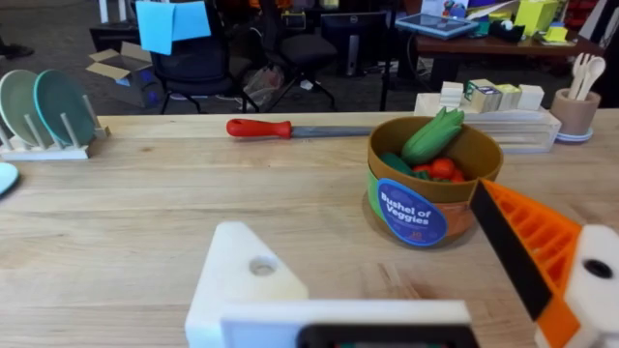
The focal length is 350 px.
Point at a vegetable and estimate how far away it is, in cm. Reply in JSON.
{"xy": [432, 136], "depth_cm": 40.3}
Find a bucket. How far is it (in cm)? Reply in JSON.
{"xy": [474, 151], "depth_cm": 40.9}
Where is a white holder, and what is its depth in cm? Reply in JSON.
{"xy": [15, 150], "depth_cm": 54.9}
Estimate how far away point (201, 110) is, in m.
2.731
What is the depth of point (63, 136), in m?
0.531
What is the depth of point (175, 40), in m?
1.681
